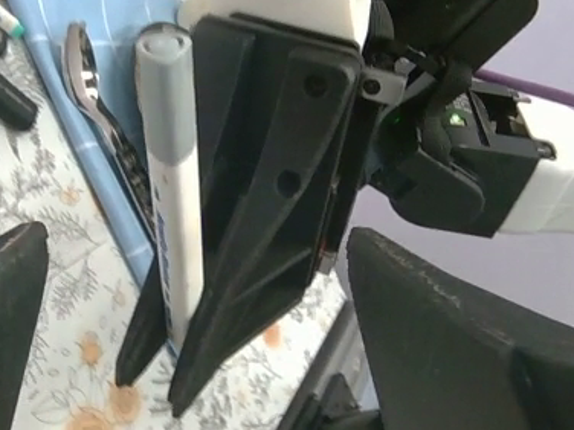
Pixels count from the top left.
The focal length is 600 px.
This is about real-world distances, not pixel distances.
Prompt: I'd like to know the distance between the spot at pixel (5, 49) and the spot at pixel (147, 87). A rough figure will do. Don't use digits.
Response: twenty-eight centimetres

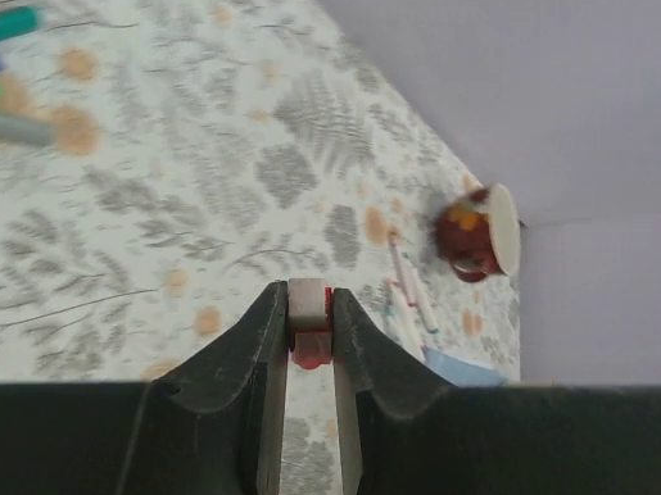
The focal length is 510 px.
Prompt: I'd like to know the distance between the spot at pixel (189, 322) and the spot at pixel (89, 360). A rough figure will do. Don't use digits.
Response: seven centimetres

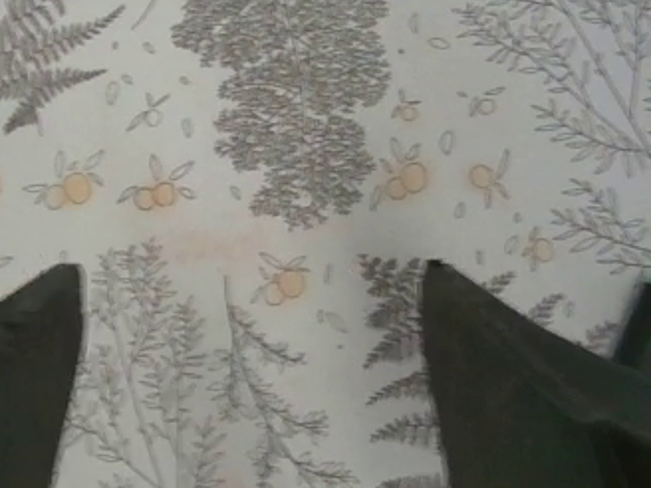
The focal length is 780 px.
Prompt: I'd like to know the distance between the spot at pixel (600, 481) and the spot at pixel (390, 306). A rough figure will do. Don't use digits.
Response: twenty-one centimetres

